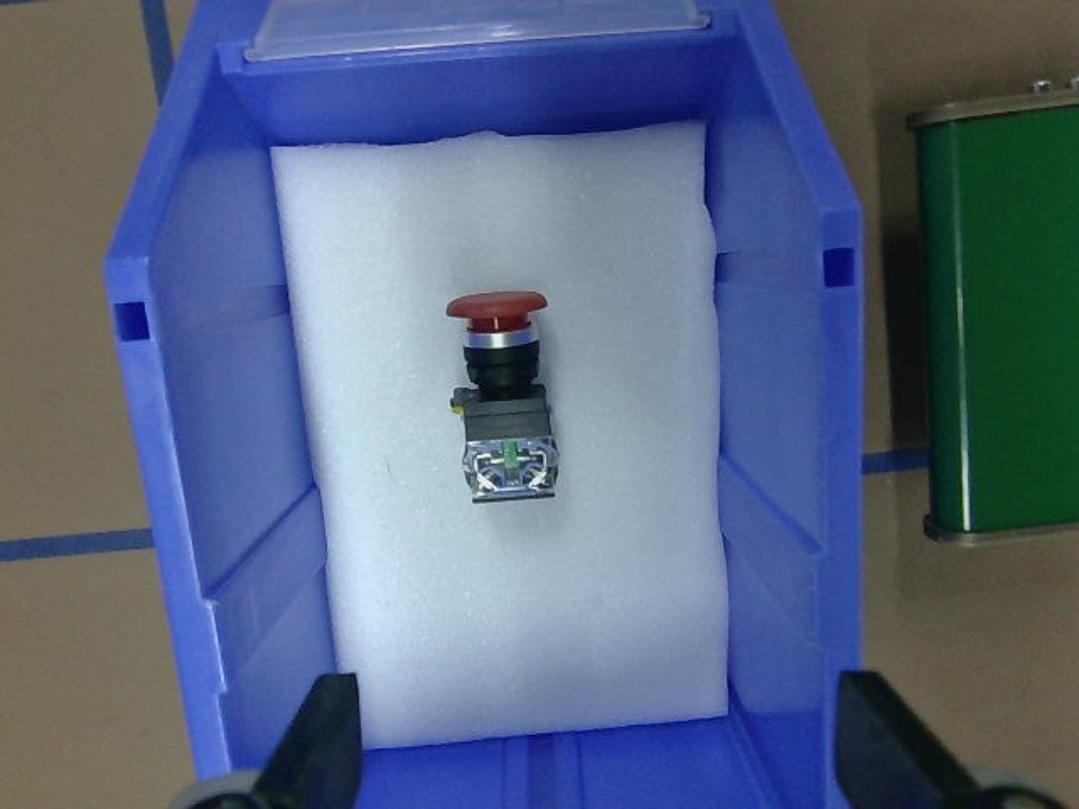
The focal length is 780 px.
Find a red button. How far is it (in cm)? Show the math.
Position in the image: (493, 310)
Opposite edges: (447, 312), (528, 312)
Apparent size = 528 - 447 = 81 px
Actual size ~ 3.1 cm
Depth = focal length * actual size / apparent size = 780 * 3.1 / 81 = 29.9 cm
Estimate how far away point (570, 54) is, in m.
0.267
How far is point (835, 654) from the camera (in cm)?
23.9
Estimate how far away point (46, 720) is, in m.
0.377
